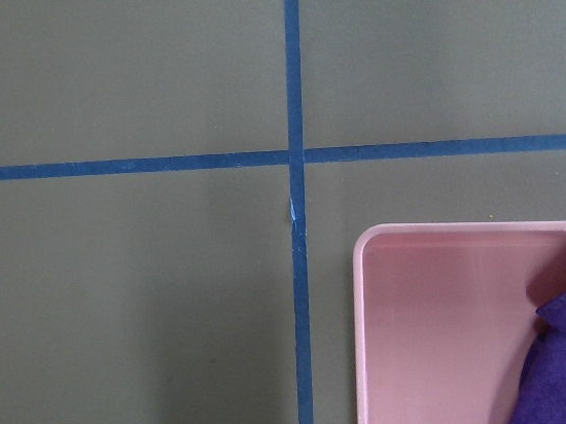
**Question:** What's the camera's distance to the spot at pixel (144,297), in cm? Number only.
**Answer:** 33

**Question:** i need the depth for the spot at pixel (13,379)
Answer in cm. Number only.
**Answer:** 34

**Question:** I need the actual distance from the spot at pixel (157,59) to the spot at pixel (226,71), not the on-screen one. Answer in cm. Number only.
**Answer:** 5

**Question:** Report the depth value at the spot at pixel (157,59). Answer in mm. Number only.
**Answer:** 343

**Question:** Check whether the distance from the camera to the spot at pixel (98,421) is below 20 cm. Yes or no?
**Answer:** no

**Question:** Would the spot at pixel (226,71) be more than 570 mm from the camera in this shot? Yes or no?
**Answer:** no

